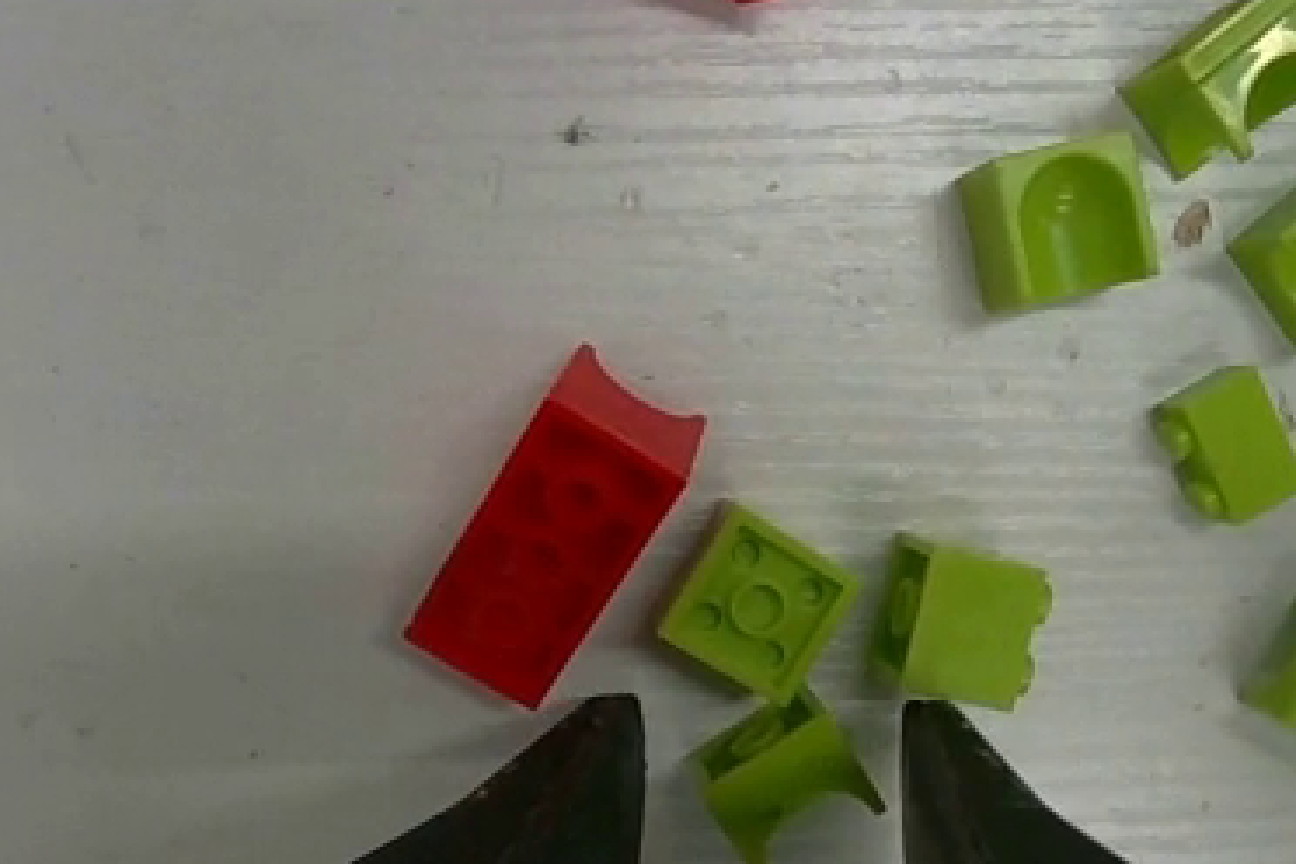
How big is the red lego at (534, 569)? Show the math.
True size ≈ 3.3 cm
Endpoints: (467, 675), (641, 402)
Size in pixels = √((641 − 467)² + (675 − 402)²) = 324 px
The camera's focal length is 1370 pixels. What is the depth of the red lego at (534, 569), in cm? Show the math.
Distance from the camera = focal length × true size ÷ size in pixels = 1370 × 3.3 ÷ 324 = 14.0 cm
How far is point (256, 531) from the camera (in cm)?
14.3
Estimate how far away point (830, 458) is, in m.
0.153
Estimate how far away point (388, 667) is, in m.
0.148
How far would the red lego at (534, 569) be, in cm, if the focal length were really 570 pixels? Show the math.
Distance from the camera = focal length × true size ÷ size in pixels = 570 × 3.3 ÷ 324 = 5.8 cm
